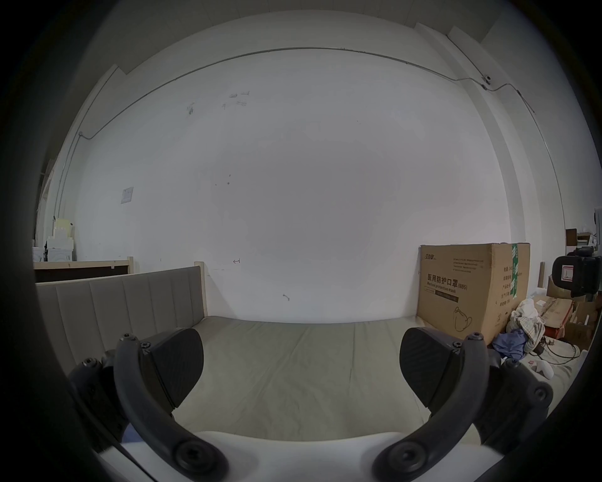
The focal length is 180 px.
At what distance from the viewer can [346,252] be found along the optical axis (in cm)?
109.5

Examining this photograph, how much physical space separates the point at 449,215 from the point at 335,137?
106.5 cm

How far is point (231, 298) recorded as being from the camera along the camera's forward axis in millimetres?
1120

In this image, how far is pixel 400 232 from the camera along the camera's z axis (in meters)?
1.082

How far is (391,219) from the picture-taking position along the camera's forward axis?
1.087m

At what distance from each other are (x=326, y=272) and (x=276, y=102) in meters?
1.394

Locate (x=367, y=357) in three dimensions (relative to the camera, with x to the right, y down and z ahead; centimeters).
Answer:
(28.8, 50.2, 63.2)

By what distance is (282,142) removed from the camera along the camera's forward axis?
45.13 inches

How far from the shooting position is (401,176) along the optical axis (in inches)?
42.97

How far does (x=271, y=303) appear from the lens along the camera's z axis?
1105 millimetres

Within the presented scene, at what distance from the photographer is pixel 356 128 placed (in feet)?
3.683

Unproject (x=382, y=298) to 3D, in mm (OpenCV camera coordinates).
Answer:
(539, 383, 1072)

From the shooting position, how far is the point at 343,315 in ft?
3.537

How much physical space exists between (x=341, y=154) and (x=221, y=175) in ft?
2.849

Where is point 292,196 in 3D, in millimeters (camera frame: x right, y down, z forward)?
(-57, -292, 1126)

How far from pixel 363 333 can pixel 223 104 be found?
2.060 metres

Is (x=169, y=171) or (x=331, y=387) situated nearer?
(x=331, y=387)

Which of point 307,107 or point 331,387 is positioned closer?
point 331,387

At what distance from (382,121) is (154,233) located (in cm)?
209.5

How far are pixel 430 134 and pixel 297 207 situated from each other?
4.387 feet
